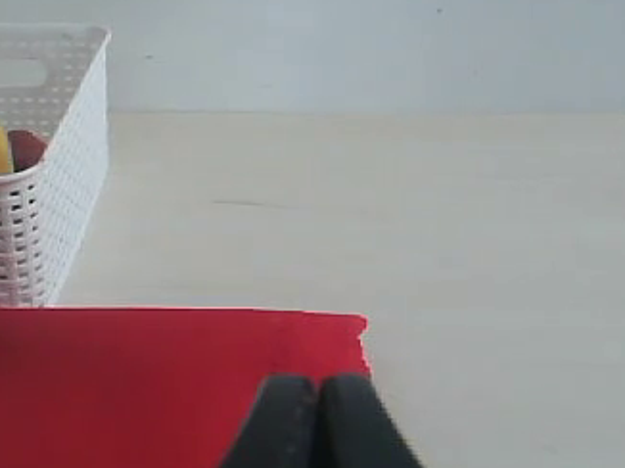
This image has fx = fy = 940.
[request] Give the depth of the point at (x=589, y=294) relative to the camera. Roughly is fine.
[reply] It's roughly 51 centimeters from the lens.
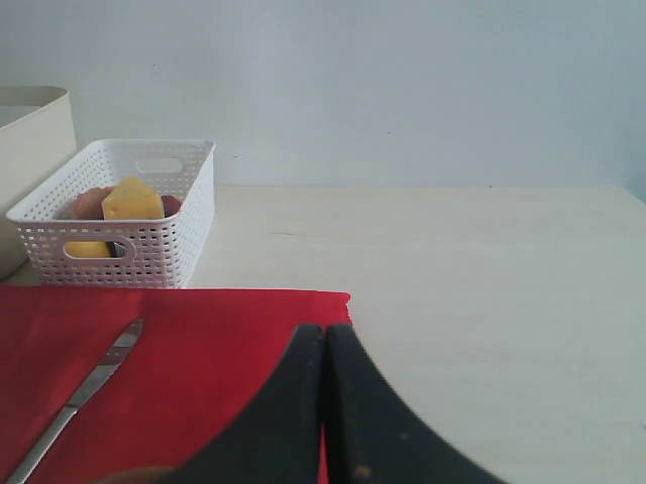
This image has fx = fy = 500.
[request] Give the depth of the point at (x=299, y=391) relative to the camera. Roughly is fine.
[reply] It's roughly 9 centimeters from the lens.
